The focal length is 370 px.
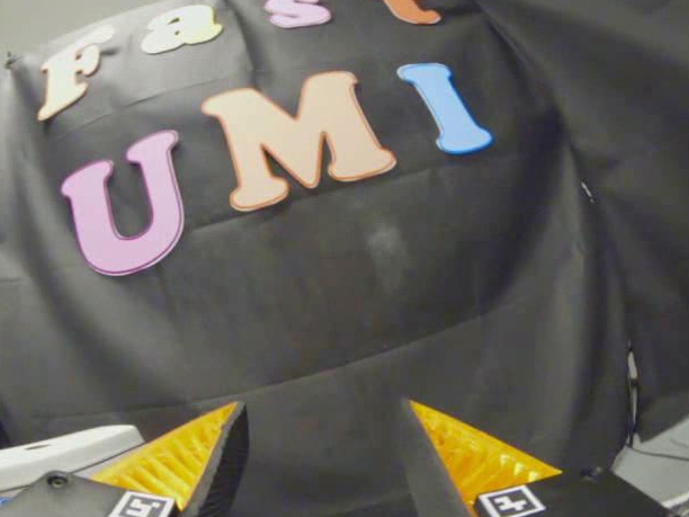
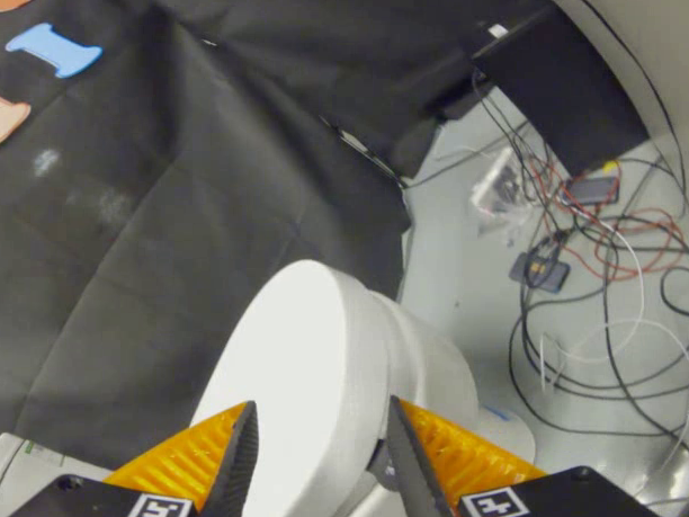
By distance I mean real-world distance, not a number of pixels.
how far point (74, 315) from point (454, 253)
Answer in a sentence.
A straight line from point (74, 315) to point (454, 253) would be 28.8 in long.

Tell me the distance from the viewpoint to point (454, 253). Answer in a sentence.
The distance from the camera to point (454, 253) comes out to 28.6 in.

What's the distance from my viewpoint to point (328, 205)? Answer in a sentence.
From the viewpoint of this photo, point (328, 205) is 35.4 in away.

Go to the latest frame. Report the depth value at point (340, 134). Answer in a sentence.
The distance between the lens and point (340, 134) is 38.7 in.

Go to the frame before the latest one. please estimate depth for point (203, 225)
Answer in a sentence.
In camera coordinates, point (203, 225) has a depth of 24.9 in.

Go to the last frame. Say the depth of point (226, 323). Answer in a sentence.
The depth of point (226, 323) is 26.7 in.

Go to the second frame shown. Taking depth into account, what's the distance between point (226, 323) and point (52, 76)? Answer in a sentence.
In the real scene, point (226, 323) and point (52, 76) are separated by 29.7 in, point to point.

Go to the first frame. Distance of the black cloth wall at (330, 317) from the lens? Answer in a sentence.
The picture puts the black cloth wall at (330, 317) at a depth of 24.5 in.

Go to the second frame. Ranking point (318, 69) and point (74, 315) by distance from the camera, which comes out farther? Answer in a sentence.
In terms of distance to the camera, between point (318, 69) and point (74, 315) the larger belongs to point (318, 69).

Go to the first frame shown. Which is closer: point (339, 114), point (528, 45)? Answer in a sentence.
Between point (339, 114) and point (528, 45), the one more in the foreground is point (339, 114).

